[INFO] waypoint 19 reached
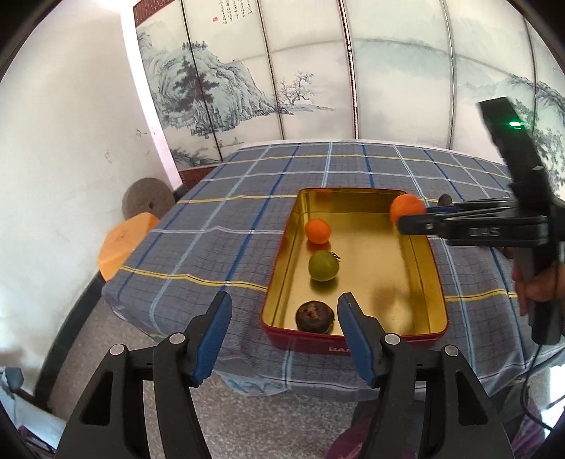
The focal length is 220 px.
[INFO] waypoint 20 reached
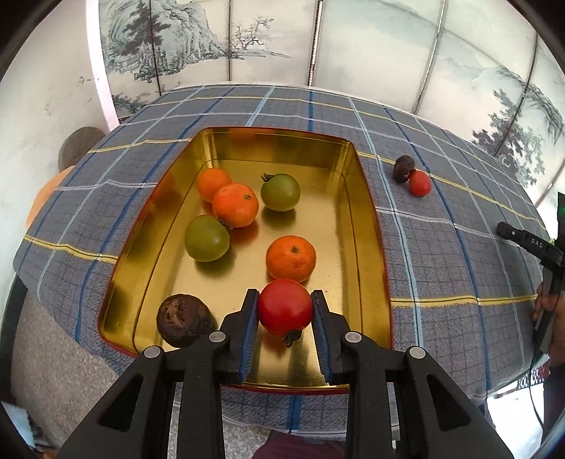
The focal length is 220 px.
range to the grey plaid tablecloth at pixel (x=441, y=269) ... 18.5 cm
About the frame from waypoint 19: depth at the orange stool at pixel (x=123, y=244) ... 70.3 cm
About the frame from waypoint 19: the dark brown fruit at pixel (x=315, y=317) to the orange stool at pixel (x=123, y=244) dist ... 84.2 cm
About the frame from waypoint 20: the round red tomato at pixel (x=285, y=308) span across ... 2.8 cm
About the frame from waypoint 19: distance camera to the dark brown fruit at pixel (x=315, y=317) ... 20.0 cm
